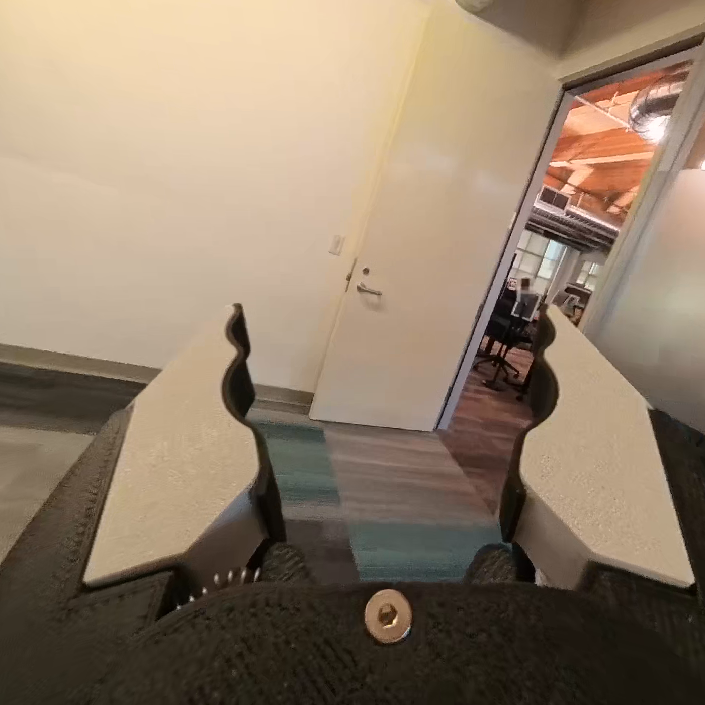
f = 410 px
Question: Can you tell how far pixel x=374, y=61 is from the camera? In meters, please. Number only.
Answer: 2.13

Question: Estimate depth: pixel x=428, y=176. In meters, please. Number only.
Answer: 2.26

Question: Pixel x=243, y=497 — depth? In meters, please. Number only.
Answer: 0.07

Question: Which is nearer in depth, pixel x=195, y=436 or pixel x=171, y=14?
Answer: pixel x=195, y=436

Question: What is the Euclidean distance between pixel x=243, y=497 and pixel x=428, y=176? In meters, please. Number only.
Answer: 2.47

Question: How far off is pixel x=14, y=301 from whoever took this picture? In meters, please. Number only.
Answer: 2.24

